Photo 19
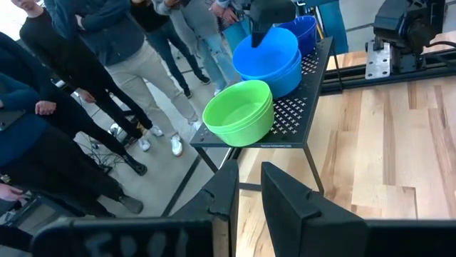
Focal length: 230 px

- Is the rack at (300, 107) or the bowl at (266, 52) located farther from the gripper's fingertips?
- the bowl
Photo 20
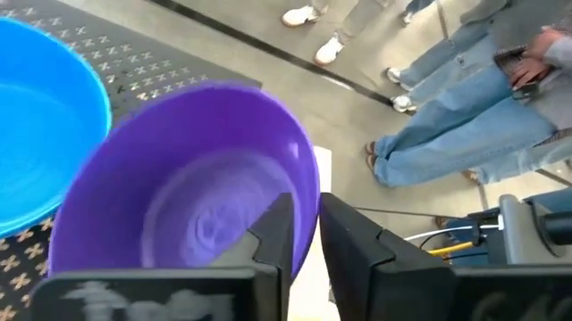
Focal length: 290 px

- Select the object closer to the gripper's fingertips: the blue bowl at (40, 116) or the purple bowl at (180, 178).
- the purple bowl
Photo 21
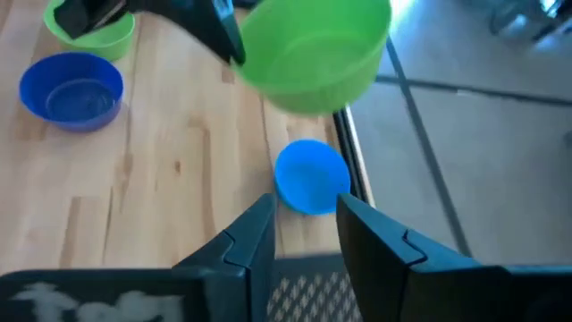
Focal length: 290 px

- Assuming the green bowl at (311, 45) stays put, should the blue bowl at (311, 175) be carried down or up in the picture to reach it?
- up
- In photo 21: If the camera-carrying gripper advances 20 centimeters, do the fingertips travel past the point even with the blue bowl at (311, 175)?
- no
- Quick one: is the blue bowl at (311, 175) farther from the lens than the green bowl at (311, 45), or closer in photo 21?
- farther
